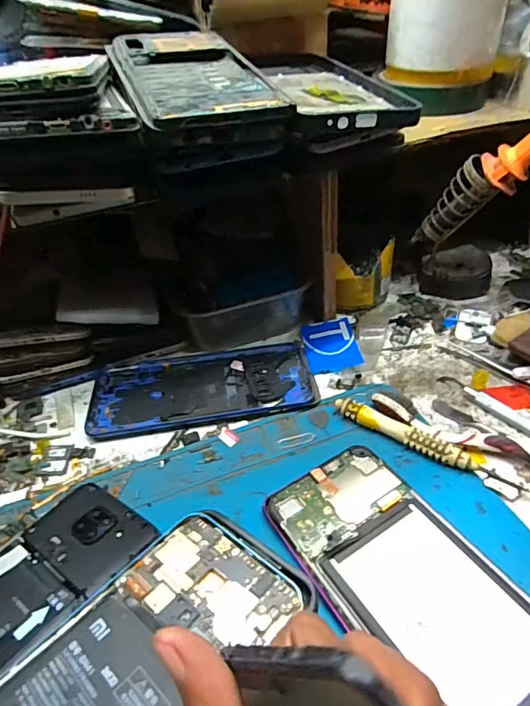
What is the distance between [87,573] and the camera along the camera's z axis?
0.793 ft

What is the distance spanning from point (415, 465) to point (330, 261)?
6.58 inches

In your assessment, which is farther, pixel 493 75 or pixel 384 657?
pixel 493 75

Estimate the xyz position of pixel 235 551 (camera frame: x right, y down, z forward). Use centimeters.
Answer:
(-1.3, 9.1, 22.1)

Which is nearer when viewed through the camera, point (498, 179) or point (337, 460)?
point (337, 460)

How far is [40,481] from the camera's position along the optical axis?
309mm

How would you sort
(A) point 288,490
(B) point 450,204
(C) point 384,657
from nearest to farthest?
(C) point 384,657
(A) point 288,490
(B) point 450,204

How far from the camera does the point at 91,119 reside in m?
0.222

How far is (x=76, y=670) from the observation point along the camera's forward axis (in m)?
0.184

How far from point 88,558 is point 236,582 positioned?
0.090 m

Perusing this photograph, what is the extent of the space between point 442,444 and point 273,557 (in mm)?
129

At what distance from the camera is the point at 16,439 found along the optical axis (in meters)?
0.337

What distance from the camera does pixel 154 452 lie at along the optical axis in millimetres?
321

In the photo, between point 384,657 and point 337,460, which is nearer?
point 384,657

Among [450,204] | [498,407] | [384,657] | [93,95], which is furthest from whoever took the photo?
[450,204]

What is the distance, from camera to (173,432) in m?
0.333

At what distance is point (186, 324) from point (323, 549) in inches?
8.15

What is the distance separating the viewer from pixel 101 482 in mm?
301

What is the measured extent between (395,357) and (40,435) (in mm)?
268

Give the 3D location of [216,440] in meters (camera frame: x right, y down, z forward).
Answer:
(-0.032, 0.059, 0.323)

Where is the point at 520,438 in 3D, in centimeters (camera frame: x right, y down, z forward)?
(16.2, 5.4, 30.7)

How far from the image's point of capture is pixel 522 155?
0.335 metres

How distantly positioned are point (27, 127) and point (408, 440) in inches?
10.29
